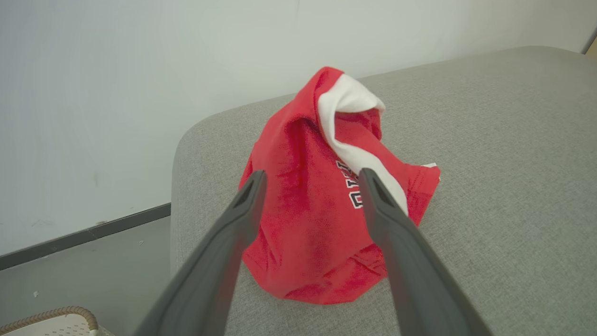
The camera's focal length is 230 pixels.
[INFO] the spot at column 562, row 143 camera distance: 26.1 centimetres.
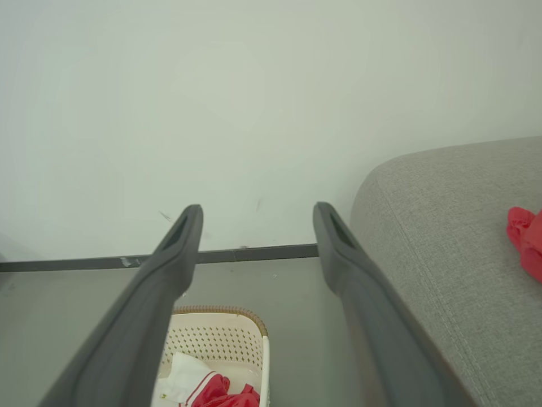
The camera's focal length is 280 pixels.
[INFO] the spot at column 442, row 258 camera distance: 28.8 centimetres.
